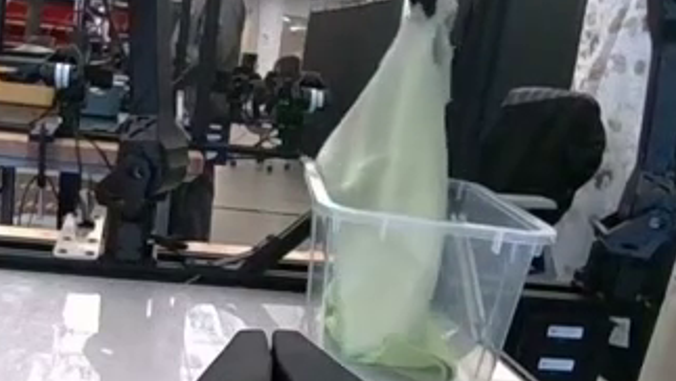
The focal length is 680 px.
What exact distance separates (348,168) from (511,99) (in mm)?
2476

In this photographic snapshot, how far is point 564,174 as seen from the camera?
2.70 metres

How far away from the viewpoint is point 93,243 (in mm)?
782

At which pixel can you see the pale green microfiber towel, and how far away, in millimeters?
(394, 178), 584 millimeters

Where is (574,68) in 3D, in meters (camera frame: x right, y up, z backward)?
(1.061, 0.554, -3.425)

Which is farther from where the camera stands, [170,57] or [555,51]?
[555,51]

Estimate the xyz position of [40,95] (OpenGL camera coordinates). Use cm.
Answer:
(-114.1, 37.3, -248.9)

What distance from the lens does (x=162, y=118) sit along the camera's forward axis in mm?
718

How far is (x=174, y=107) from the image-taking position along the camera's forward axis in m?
0.74

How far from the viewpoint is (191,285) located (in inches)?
29.63

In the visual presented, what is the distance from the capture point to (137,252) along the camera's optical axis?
2.462 feet

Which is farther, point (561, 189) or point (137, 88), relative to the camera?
point (561, 189)

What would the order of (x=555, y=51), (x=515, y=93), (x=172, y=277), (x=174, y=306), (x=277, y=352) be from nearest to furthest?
(x=277, y=352), (x=174, y=306), (x=172, y=277), (x=515, y=93), (x=555, y=51)

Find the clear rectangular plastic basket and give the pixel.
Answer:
(427,273)

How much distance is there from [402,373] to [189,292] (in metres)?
0.26

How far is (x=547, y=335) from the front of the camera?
2.942ft

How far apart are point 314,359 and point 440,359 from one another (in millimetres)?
517

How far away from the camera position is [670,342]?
388.6 cm

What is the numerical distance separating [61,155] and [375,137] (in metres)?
1.36
